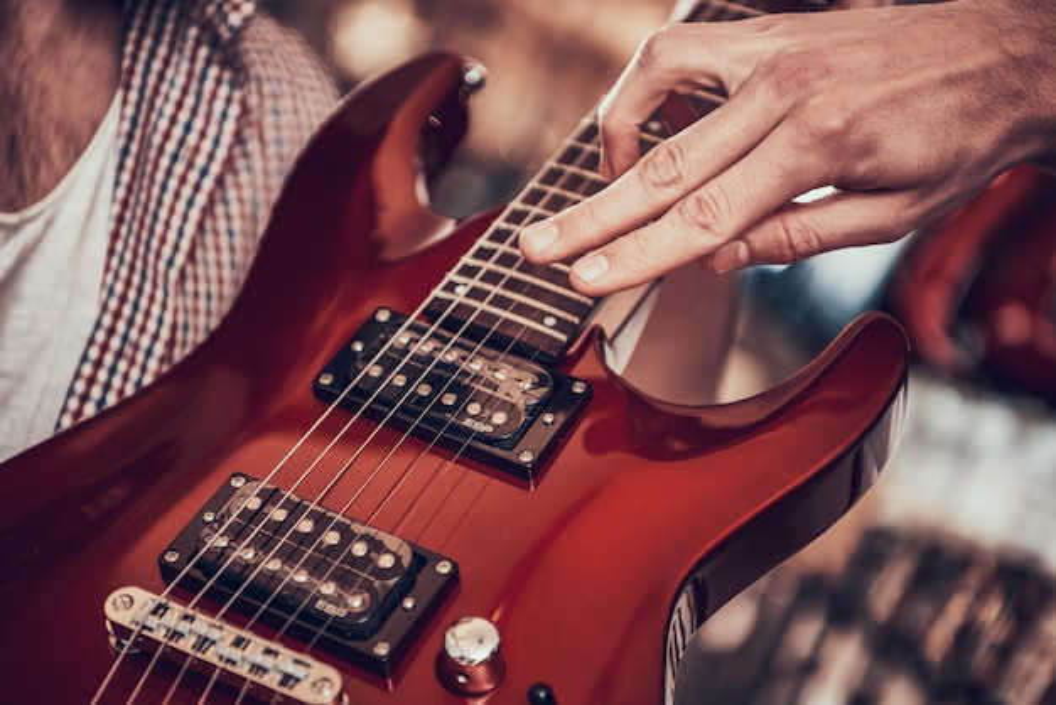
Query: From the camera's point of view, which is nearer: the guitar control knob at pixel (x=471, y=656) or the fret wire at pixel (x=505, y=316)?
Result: the guitar control knob
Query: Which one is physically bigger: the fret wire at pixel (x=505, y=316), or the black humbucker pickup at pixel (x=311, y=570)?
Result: the black humbucker pickup
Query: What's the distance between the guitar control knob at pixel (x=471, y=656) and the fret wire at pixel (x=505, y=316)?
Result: 6 inches
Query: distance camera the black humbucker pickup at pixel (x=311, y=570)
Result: 20 inches
